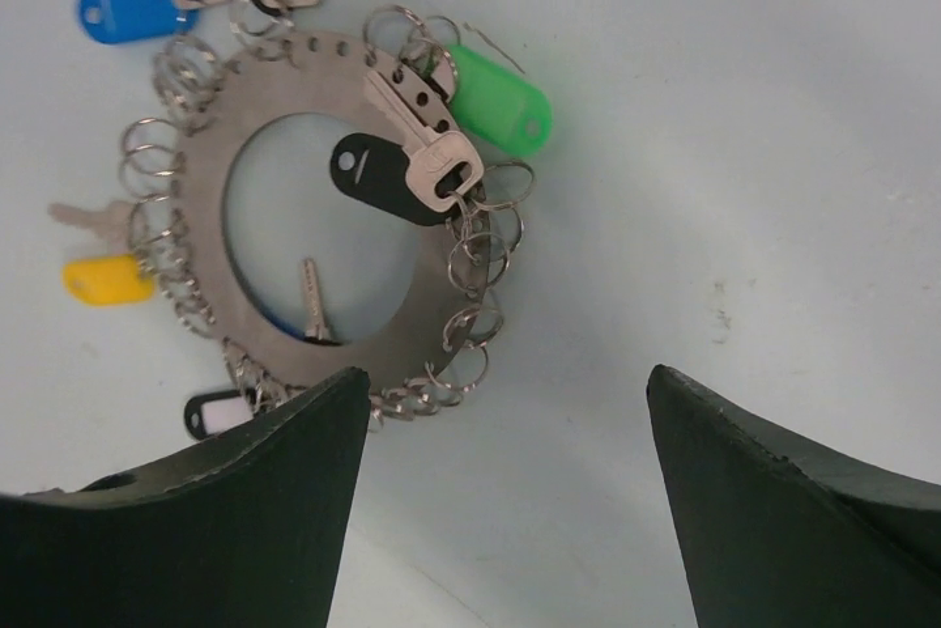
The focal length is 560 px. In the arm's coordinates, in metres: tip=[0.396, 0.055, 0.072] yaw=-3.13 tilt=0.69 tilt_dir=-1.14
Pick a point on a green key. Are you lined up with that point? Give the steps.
Green key: pixel (501, 107)
Where the gripper would land if lowered vertically: (561, 323)
Gap right in the image ≈ -0.018 m
Gap up in the image ≈ 0.072 m
Image right, in the arm's axes = (cos(yaw), sin(yaw)) = (cos(-3.13), sin(-3.13)) = (-1.000, -0.012)
Image up, in the arm's axes = (-sin(yaw), cos(yaw)) = (0.012, -1.000)
Move = gap right × image right + gap up × image up = -0.018 × (-1.000, -0.012) + 0.072 × (0.012, -1.000) = (0.019, -0.072) m
Target = tip + move = (0.396, 0.055) + (0.019, -0.072) = (0.415, -0.017) m
Length of the move = √(0.019² + (-0.072)²) = 0.074 m
Lined up (within 0.02 m)? 0.074 ≥ 0.02, so no
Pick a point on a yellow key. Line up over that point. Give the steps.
Yellow key: pixel (105, 280)
Where the gripper would land if lowered vertically: (561, 323)
Gap right in the image ≈ -0.204 m
Gap up in the image ≈ 0.006 m
Image right, in the arm's axes = (cos(yaw), sin(yaw)) = (cos(-3.13), sin(-3.13)) = (-1.000, -0.012)
Image up, in the arm's axes = (-sin(yaw), cos(yaw)) = (0.012, -1.000)
Move = gap right × image right + gap up × image up = -0.204 × (-1.000, -0.012) + 0.006 × (0.012, -1.000) = (0.204, -0.004) m
Target = tip + move = (0.396, 0.055) + (0.204, -0.004) = (0.600, 0.051) m
Length of the move = √(0.204² + (-0.004)²) = 0.204 m
Lined up to begin with (within 0.02 m)? 0.204 ≥ 0.02, so no
